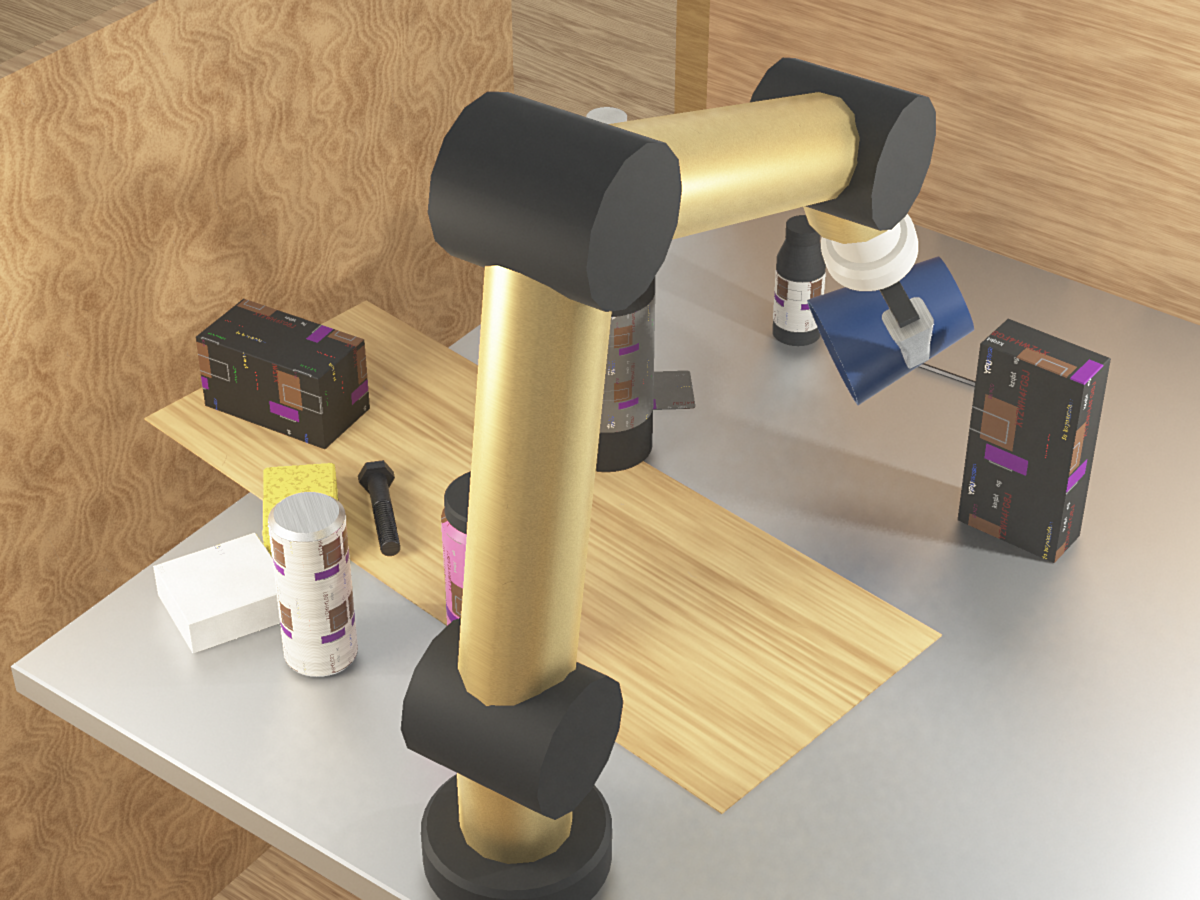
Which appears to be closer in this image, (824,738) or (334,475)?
(824,738)

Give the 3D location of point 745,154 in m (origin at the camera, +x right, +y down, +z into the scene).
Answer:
(0.086, -0.175, 1.284)

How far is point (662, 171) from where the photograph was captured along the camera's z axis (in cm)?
115.1

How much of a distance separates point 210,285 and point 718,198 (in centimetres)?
86.8

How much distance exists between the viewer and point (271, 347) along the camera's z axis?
175.5 cm

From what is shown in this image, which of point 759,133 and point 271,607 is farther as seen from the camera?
point 271,607

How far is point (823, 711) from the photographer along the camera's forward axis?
5.004ft

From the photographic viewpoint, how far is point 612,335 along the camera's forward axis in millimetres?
1660

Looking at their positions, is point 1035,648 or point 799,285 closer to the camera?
point 1035,648

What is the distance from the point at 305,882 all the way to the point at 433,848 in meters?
1.081

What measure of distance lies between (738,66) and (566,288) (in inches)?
39.01

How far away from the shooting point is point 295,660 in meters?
1.546

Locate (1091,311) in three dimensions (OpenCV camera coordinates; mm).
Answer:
(437, -123, 1927)

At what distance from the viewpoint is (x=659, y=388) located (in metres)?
1.833

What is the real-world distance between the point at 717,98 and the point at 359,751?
872mm

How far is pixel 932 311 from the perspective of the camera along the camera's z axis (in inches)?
64.66

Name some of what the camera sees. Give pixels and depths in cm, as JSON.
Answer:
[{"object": "box", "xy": [284, 373], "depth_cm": 173.7}, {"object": "bolt", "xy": [381, 503], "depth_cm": 167.8}]

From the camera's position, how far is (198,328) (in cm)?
202.0
